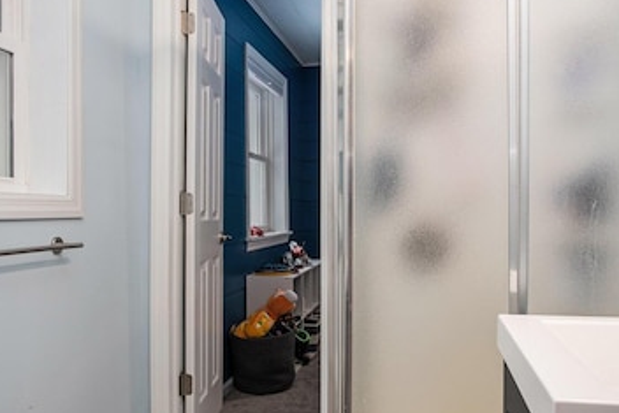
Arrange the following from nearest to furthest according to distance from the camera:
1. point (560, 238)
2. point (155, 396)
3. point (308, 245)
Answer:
point (560, 238) → point (155, 396) → point (308, 245)

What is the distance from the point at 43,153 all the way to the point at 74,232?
0.95 ft

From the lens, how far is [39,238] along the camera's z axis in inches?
66.4

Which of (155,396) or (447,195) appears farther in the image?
(155,396)

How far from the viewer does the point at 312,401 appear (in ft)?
10.1

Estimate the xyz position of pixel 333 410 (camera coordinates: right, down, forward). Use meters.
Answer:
(0.06, 0.52, 1.35)

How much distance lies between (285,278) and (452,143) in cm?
263

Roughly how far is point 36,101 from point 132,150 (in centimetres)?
45

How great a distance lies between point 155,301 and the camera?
2.24m

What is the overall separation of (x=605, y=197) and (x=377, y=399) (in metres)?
0.72

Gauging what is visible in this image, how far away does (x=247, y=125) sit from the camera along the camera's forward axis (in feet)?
13.1

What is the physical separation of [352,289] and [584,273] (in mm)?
541

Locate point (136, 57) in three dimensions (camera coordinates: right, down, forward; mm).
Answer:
(-716, -614, 2238)

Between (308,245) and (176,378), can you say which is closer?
(176,378)

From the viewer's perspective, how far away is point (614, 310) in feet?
4.14

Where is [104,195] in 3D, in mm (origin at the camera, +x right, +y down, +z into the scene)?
(-776, -38, 2033)

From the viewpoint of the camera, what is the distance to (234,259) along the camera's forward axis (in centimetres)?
358

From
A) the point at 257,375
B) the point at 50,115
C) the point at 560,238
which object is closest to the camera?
the point at 560,238

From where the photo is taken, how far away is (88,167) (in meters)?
1.94

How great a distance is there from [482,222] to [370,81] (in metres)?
0.44

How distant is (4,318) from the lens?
1.54 m

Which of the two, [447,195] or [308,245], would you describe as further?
[308,245]

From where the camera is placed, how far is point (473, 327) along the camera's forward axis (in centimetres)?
130
